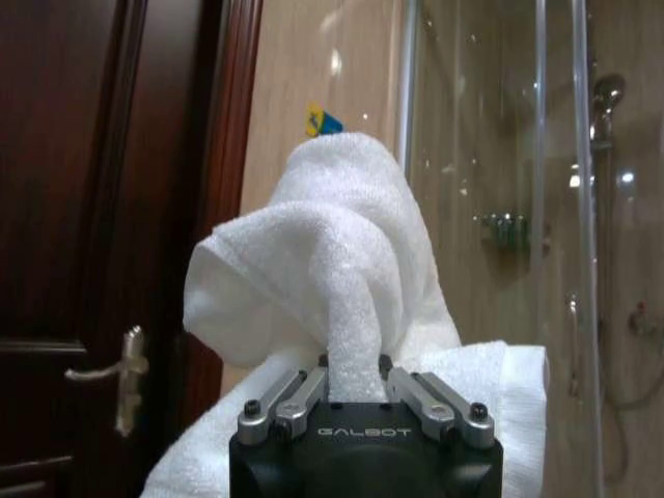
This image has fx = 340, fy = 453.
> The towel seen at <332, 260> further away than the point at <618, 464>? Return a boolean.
False
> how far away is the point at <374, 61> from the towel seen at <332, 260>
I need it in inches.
36 inches
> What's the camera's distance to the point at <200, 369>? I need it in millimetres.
578 millimetres
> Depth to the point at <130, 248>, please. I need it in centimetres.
60 centimetres
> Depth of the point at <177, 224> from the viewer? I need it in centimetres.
65 centimetres
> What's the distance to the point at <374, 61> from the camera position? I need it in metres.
0.97 metres
